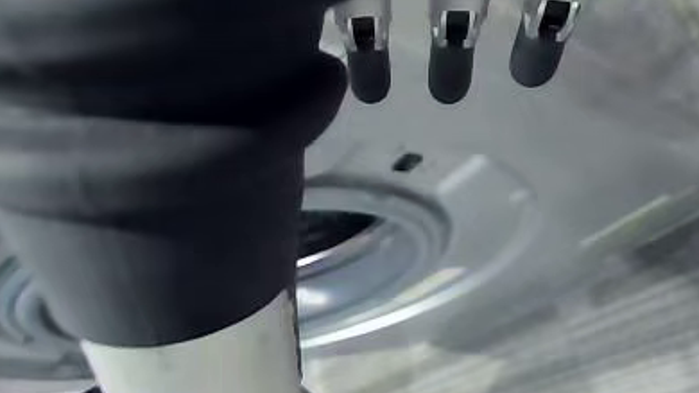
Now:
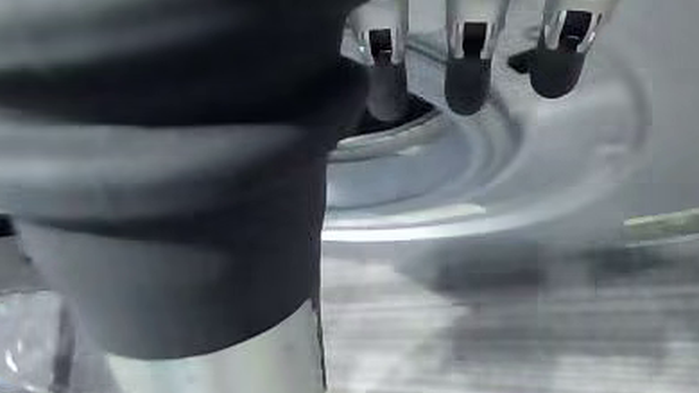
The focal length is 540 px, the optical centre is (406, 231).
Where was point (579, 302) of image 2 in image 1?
[594, 327]
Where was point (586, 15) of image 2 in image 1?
on the gripper
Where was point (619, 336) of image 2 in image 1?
[641, 348]
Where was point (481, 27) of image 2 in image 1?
on the gripper
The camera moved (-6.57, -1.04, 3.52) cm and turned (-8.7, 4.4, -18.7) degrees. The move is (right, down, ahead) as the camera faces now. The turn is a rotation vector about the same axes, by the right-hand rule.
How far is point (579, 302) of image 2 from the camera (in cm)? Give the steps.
In image 1: (594, 327)
Lens distortion: small
Corrected for the turn = (594, 327) rotated by (8.7, -4.4, 18.7) degrees = (520, 290)
Disparity in x = 520 − 579 = -59 px
Pixels from centre = 520 − 406 = 114 px
Depth = (focal length × move right − pixels from centre × move ahead) ÷ disparity = (540 × (-6.57) − 114 × 3.52) ÷ (-59) = (-3547.8 − 401.28) ÷ (-59) = -3949.08 ÷ (-59) = 66.9 cm
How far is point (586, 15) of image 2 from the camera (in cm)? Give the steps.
In image 1: it moves with the camera, so can't triangulate
Estimated depth ≈ 11.0 cm
